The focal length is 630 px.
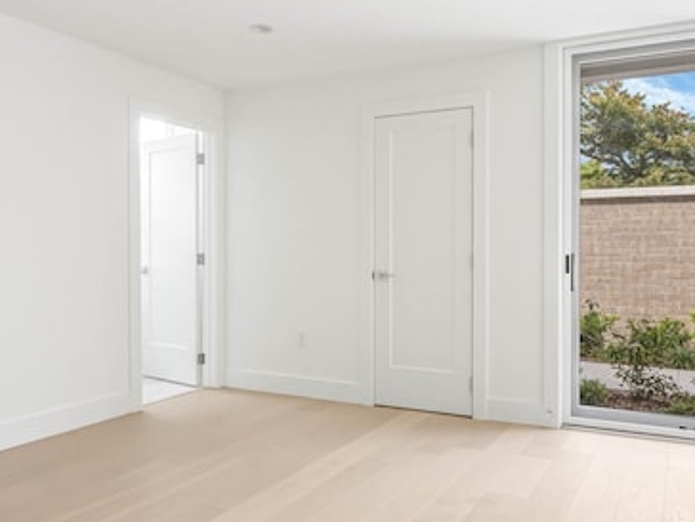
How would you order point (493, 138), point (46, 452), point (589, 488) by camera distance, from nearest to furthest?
point (589, 488), point (46, 452), point (493, 138)

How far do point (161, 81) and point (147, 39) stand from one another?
696 millimetres

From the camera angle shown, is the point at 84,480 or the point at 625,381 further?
the point at 625,381

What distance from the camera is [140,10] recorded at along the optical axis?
3524 mm

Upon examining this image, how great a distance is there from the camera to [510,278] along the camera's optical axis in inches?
165

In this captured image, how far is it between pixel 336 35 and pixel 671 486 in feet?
10.3

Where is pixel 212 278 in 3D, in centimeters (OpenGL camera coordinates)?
(-111, -14, -522)

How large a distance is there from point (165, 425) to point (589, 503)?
264 centimetres

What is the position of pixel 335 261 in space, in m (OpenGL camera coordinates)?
(-0.09, 0.00, -4.85)

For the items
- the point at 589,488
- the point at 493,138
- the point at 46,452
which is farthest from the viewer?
the point at 493,138

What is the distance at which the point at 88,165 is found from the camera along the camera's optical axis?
415 cm

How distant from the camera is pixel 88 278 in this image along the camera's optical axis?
164 inches

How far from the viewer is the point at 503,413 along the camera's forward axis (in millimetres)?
4212

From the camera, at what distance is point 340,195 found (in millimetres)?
4820

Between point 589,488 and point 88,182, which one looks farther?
point 88,182

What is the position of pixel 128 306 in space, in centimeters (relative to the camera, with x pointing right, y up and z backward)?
(-153, -32, -444)

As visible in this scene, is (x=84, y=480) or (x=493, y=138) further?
(x=493, y=138)

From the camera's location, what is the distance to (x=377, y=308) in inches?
185

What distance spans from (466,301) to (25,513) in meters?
2.86

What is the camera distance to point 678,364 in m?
3.94

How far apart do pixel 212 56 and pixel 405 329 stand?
2364 millimetres

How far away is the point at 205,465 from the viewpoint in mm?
3373

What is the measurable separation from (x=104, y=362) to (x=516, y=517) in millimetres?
2879
